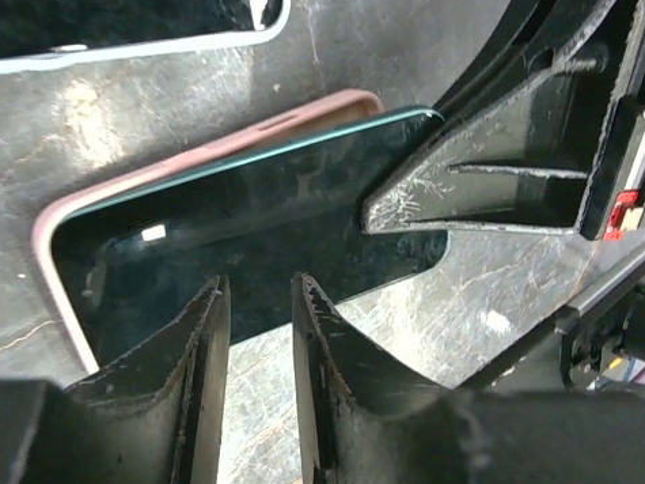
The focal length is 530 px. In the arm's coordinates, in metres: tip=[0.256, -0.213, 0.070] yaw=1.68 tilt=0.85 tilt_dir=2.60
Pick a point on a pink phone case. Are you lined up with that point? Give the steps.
Pink phone case: pixel (346, 106)
Going straight down, the gripper lands at: (196, 255)
Offset right in the picture ≈ 0.076 m
Offset up in the picture ≈ 0.048 m
Picture right, in the arm's axes = (cos(yaw), sin(yaw)) = (cos(1.68), sin(1.68)) = (-0.109, 0.994)
Picture up, in the arm's axes = (-sin(yaw), cos(yaw)) = (-0.994, -0.109)
Move = offset right × picture right + offset up × picture up = 0.076 × (-0.109, 0.994) + 0.048 × (-0.994, -0.109) = (-0.056, 0.070) m
Target = tip + move = (0.256, -0.213) + (-0.056, 0.070) = (0.200, -0.143) m
Length of the move = √((-0.056)² + 0.070²) = 0.090 m
Lined up (within 0.02 m)? 0.090 ≥ 0.02, so no
